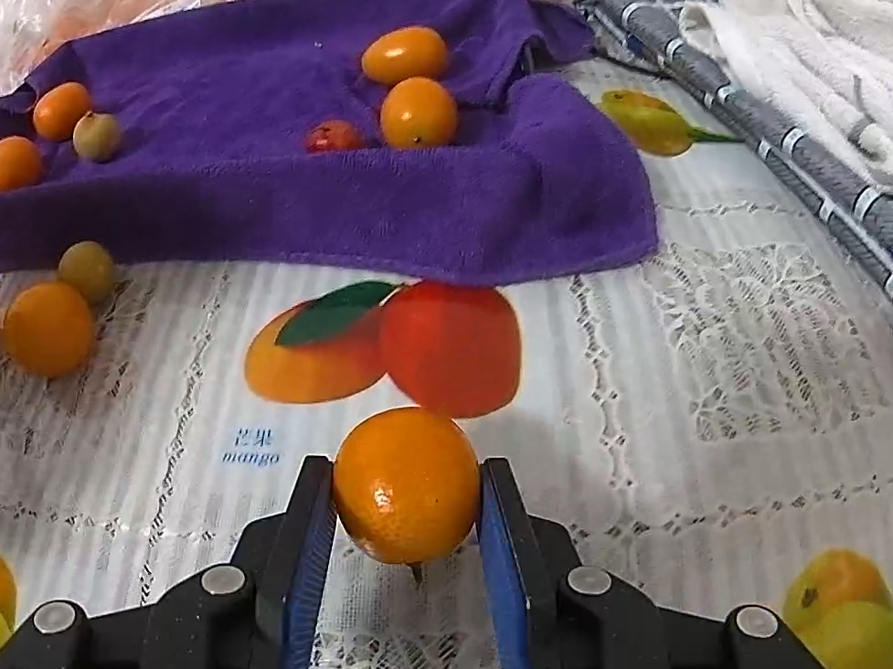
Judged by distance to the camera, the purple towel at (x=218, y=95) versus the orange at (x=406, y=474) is farther.
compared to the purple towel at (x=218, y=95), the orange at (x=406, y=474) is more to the right in this shot.
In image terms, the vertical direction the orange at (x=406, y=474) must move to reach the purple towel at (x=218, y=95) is up.
